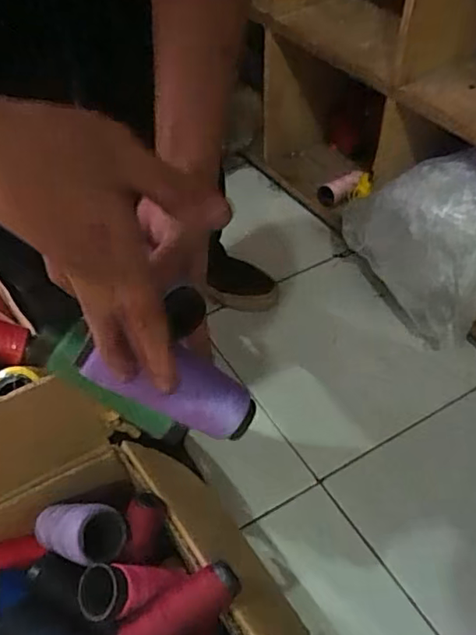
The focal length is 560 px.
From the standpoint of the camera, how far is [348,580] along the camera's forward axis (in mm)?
737

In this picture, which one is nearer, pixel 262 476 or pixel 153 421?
pixel 153 421

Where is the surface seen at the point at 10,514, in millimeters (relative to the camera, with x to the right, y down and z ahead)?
(-227, 199, 535)

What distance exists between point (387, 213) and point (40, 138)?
0.787 m

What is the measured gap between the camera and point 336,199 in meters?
1.176

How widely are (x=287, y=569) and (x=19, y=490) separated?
1.315 ft

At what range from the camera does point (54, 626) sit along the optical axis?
0.440 m

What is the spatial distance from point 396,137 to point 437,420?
487 mm

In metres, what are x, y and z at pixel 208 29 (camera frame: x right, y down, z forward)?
(-0.018, -0.172, 0.362)

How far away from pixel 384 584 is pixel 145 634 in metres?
0.424

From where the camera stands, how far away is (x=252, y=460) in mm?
877

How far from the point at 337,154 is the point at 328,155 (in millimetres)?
24

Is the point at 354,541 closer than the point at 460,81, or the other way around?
the point at 354,541

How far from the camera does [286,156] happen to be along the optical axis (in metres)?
1.420

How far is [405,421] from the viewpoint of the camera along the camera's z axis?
3.079 ft

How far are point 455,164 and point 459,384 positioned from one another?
0.364 m

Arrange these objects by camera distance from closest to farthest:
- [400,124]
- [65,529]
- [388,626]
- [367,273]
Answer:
[65,529]
[388,626]
[400,124]
[367,273]

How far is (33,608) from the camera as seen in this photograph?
45.5 centimetres

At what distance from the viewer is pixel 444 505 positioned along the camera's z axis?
83.0 centimetres

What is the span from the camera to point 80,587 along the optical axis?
0.449m

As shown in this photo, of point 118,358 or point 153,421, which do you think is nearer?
point 118,358

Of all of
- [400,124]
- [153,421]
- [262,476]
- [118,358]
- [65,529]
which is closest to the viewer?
[118,358]

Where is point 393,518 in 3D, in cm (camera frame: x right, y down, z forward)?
(23.3, 30.3, 80.4)
